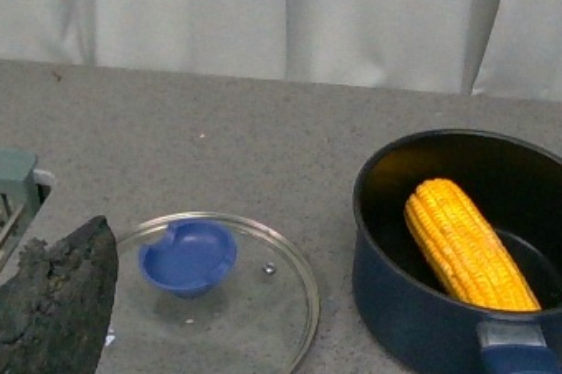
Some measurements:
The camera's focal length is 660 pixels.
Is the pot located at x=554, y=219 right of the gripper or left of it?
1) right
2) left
1) right
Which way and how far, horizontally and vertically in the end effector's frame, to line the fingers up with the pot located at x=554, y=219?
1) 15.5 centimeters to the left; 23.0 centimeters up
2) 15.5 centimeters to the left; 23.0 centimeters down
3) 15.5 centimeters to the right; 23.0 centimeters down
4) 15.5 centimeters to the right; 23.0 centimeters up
3) 15.5 centimeters to the right; 23.0 centimeters down
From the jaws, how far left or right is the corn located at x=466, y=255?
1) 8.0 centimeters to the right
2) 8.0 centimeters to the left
1) 8.0 centimeters to the right
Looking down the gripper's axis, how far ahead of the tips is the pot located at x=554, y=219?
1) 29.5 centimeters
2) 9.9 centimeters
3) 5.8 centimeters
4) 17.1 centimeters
1) 29.5 centimeters
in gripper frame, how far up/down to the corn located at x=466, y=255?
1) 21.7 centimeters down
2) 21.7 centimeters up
1) 21.7 centimeters down
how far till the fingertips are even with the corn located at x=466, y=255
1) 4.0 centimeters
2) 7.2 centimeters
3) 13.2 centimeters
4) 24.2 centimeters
4) 24.2 centimeters
